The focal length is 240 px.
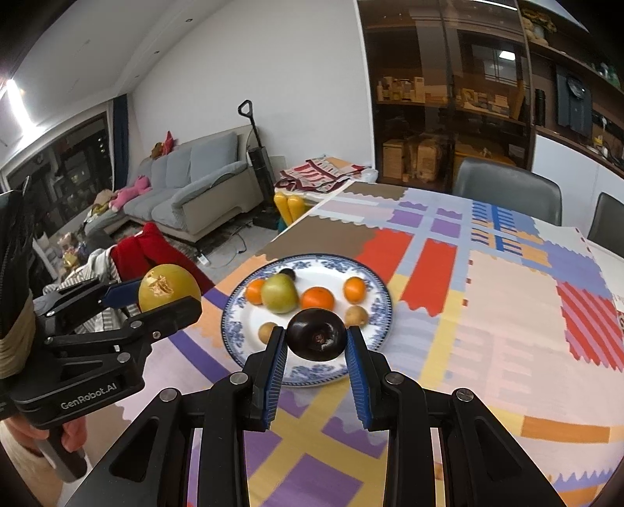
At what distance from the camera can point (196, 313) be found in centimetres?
14.3

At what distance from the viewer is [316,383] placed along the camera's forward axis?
213 millimetres

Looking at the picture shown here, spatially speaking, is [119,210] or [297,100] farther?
[119,210]

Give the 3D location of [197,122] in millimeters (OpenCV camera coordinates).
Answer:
(-1347, -1670, 2124)

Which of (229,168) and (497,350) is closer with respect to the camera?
(497,350)

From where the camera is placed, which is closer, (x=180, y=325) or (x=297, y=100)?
(x=180, y=325)

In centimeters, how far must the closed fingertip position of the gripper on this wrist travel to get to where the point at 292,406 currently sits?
13.1

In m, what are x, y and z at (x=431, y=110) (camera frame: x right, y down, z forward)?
(0.592, -0.811, 0.931)

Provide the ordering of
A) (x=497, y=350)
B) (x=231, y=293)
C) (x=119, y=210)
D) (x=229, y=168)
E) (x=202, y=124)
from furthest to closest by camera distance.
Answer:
(x=119, y=210) → (x=202, y=124) → (x=229, y=168) → (x=231, y=293) → (x=497, y=350)

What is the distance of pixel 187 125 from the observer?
2.234 metres

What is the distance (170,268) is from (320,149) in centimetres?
176.9

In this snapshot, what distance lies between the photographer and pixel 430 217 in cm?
46.6

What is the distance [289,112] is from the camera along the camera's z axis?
1571 mm

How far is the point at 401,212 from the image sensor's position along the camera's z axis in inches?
19.42

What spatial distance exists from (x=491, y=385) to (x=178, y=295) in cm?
30.0

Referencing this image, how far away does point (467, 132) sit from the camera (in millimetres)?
917

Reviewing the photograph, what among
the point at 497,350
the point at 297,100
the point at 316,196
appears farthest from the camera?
the point at 297,100

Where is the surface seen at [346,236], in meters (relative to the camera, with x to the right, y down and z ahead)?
(0.056, -0.060, 0.439)

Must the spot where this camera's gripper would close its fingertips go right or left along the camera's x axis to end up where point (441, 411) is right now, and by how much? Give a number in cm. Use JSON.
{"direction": "right", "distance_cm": 4.1}

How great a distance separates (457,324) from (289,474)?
0.250m

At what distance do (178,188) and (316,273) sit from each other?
2784 millimetres

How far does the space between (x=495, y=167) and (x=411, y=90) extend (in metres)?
0.762

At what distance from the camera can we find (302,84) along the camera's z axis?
1.374 metres

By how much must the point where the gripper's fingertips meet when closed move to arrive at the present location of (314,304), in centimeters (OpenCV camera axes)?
(-0.3, 0.5, 14.6)

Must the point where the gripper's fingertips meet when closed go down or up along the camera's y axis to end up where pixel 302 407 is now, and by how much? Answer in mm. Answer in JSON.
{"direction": "down", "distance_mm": 99}

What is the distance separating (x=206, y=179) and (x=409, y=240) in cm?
167.2

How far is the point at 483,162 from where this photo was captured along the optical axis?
51.2cm
